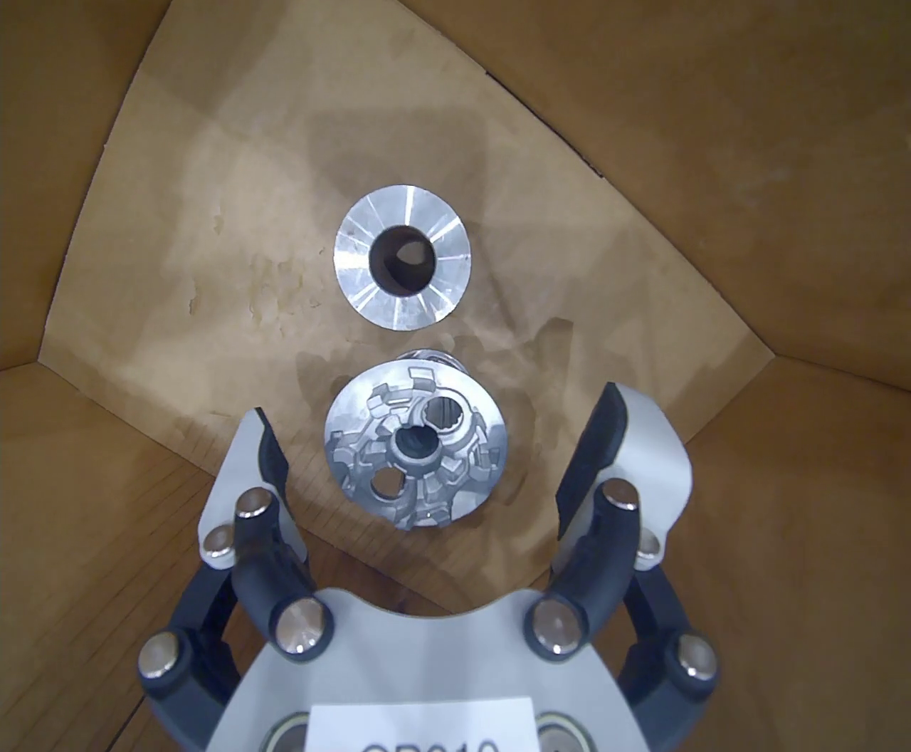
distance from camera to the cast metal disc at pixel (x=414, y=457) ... 10.5 centimetres
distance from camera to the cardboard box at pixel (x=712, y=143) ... 7.3 centimetres
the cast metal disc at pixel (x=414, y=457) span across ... 5.4 centimetres
